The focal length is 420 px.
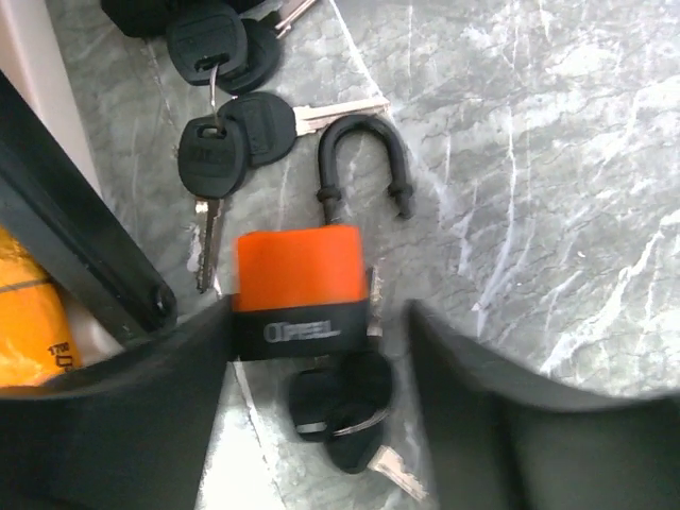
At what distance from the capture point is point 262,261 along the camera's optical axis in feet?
0.441

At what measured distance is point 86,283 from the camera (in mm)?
113

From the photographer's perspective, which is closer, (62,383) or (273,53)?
(62,383)

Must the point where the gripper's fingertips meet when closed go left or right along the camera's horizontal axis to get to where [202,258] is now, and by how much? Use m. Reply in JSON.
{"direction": "left", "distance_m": 0.045}

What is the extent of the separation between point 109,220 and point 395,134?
0.331ft

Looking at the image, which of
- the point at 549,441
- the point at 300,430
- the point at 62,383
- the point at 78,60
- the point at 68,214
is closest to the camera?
the point at 549,441

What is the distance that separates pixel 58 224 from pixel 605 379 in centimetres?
18.3

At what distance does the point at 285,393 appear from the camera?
0.154 meters

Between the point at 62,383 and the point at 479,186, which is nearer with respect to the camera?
the point at 62,383

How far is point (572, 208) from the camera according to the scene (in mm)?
153

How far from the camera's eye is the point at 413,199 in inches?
6.09

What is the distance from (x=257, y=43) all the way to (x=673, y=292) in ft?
0.580

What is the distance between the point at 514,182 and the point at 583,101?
0.040 metres

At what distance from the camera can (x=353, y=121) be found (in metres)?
0.153

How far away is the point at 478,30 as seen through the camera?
15.5cm

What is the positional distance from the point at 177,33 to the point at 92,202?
2.63 inches

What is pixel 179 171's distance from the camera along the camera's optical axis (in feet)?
0.494

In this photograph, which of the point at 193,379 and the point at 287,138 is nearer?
the point at 193,379

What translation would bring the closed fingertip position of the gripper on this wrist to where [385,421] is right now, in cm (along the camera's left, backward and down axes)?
(-2.3, -0.3, 4.3)

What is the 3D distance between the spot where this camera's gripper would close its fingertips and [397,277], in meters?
0.030

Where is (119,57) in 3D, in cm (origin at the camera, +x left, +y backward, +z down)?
(8.4, -15.8, -7.7)

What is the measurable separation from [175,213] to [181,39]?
60 mm

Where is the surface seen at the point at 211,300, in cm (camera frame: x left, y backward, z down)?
(4.8, -15.6, 1.6)

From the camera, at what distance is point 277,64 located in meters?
0.157

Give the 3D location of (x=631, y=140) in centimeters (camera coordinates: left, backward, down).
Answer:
(-10.9, -15.3, -4.3)

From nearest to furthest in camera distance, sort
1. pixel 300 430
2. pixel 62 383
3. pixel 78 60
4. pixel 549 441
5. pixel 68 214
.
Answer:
pixel 549 441, pixel 62 383, pixel 68 214, pixel 300 430, pixel 78 60

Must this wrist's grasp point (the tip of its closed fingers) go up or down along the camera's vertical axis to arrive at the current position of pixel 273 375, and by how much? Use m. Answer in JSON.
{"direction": "down", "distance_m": 0.026}
